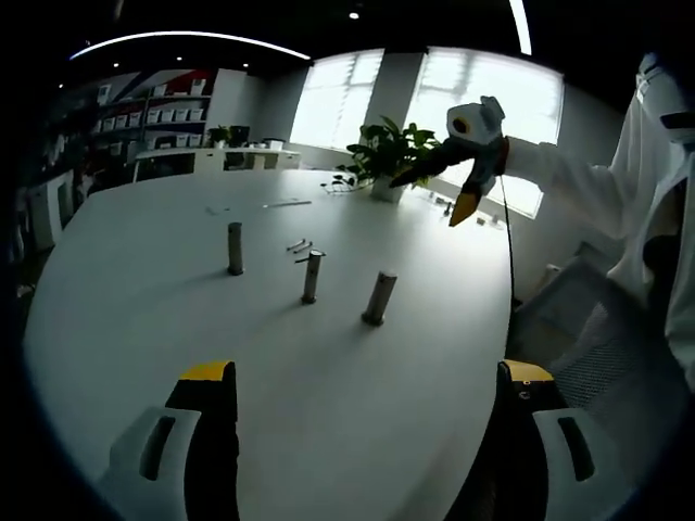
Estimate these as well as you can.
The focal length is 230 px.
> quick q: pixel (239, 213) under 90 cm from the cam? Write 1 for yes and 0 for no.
1
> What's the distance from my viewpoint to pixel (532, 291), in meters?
Approximately 1.900 m
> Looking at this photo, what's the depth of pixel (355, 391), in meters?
Approximately 0.172 m
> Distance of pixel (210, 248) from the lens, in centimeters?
Approximately 30.1 cm
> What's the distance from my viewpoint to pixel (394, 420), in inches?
Approximately 6.0 in
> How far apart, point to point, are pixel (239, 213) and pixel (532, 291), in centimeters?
Approximately 254.7 cm
